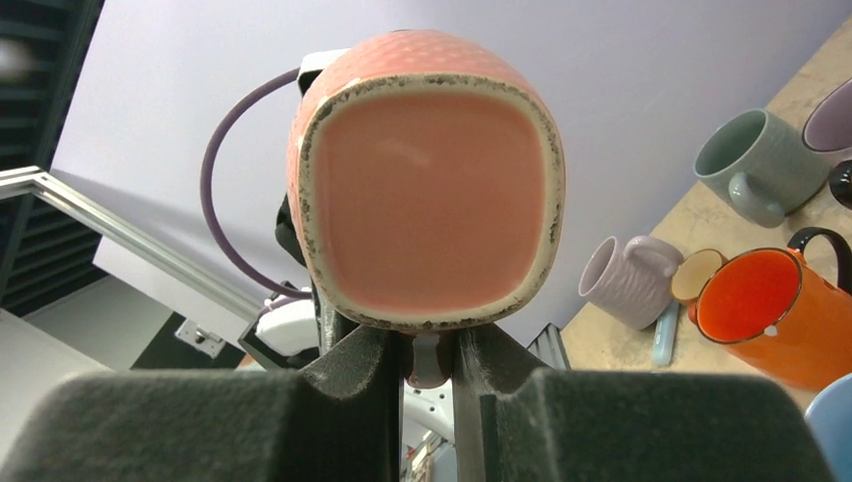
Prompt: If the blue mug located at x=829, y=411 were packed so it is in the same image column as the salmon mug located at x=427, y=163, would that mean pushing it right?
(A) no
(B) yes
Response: A

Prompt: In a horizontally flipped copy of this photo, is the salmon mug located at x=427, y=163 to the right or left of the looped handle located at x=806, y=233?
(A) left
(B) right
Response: B

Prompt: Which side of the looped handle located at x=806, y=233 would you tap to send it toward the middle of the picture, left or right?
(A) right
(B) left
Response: A

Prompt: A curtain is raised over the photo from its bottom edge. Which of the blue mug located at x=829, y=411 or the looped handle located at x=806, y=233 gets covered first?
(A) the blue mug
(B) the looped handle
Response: A

